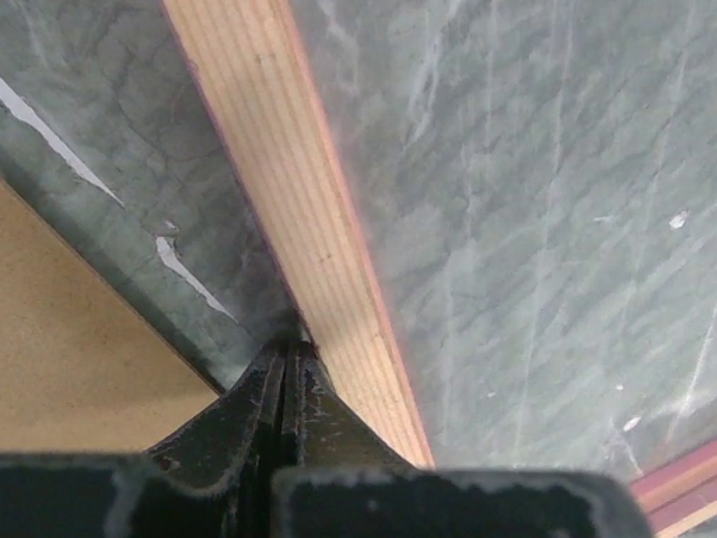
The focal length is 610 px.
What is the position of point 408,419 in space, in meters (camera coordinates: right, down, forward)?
(0.013, 0.041, 0.165)

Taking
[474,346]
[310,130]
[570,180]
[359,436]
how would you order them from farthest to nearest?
[474,346]
[570,180]
[310,130]
[359,436]

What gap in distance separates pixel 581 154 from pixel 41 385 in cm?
13.8

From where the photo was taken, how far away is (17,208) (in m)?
0.104

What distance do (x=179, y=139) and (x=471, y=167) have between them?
6.7cm

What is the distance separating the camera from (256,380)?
110mm

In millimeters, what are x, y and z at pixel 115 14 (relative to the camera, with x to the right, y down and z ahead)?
(-40, -42, 97)

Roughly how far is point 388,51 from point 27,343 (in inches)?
3.68

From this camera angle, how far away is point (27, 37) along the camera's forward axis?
94 millimetres

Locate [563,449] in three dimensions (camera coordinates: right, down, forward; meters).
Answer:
(0.077, 0.068, 0.231)

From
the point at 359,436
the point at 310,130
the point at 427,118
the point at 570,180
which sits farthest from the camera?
the point at 570,180

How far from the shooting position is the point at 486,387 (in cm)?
19.2

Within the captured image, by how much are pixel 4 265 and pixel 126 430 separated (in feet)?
0.172

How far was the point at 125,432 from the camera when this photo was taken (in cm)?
14.1

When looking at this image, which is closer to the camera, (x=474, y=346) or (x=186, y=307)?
(x=186, y=307)

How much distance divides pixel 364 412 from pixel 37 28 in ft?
0.362

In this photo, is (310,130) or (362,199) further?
(362,199)

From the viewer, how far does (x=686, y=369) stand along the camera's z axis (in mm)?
234

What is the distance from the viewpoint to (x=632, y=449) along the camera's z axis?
9.93 inches

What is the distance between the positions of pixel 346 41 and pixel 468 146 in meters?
0.040

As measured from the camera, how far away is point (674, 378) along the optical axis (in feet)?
0.770

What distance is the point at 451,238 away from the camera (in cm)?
15.3
